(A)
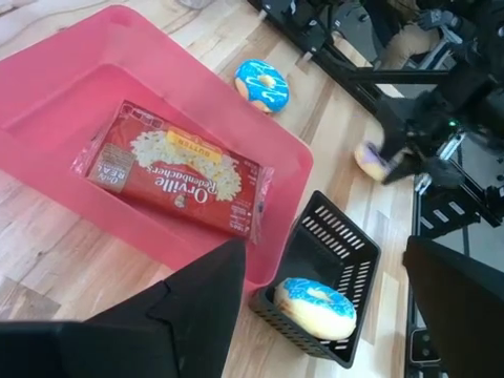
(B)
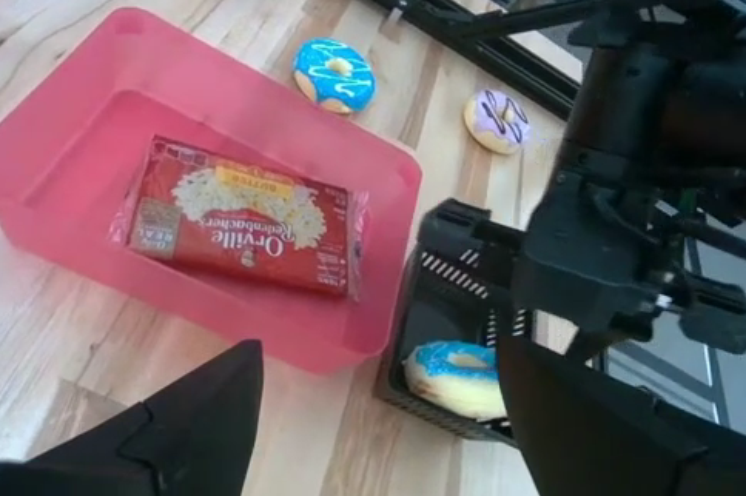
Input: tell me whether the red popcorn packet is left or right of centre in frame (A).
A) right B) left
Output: B) left
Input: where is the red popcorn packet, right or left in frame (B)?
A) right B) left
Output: B) left
